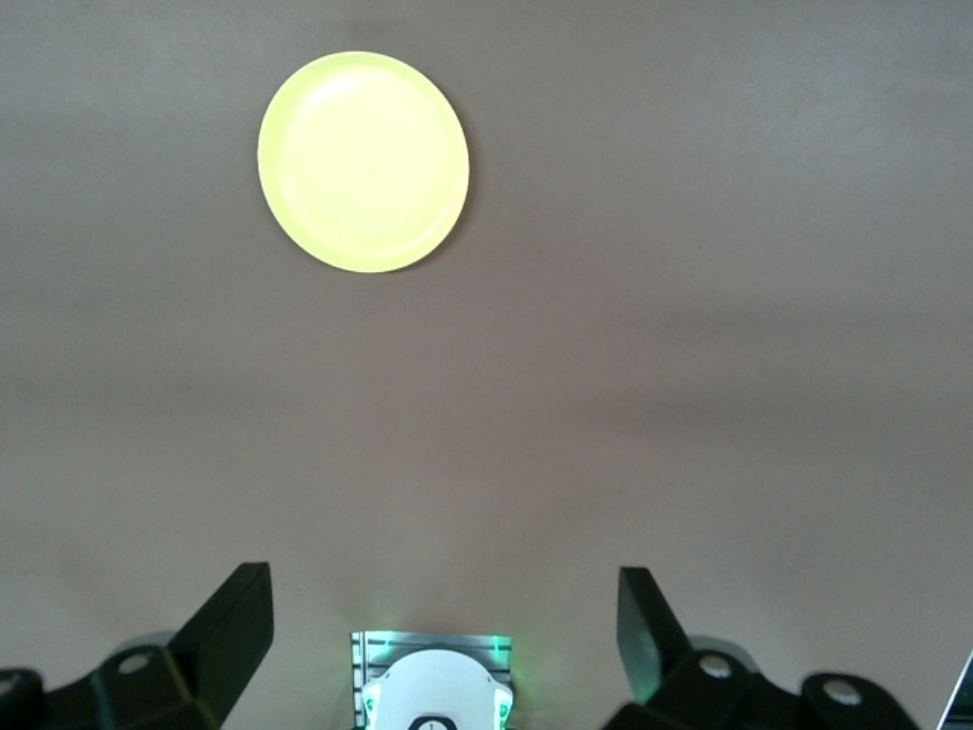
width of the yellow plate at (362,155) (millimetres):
187
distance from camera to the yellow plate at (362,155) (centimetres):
53
